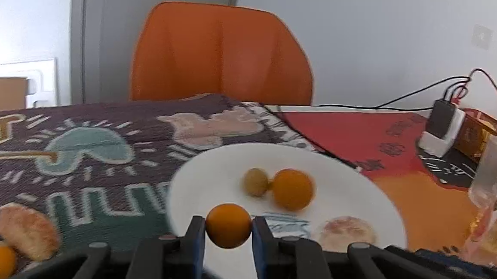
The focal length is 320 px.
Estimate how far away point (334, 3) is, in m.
1.021
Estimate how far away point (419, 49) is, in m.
0.747
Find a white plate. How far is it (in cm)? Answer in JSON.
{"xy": [191, 179], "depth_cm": 27.8}
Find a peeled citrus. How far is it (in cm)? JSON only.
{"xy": [348, 231], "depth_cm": 25.6}
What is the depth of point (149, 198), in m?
0.295
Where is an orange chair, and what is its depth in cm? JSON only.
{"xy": [221, 55], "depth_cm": 79.9}
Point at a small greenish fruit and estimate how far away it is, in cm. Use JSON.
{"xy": [256, 181], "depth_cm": 30.9}
